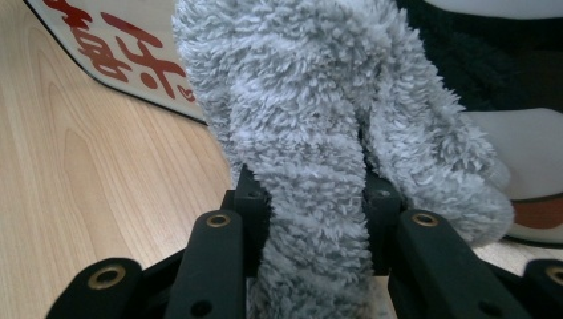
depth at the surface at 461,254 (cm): 5.9
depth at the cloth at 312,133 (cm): 7.6
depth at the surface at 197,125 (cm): 18.4
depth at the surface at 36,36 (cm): 27.5
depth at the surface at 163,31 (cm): 12.8
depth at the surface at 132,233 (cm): 17.2
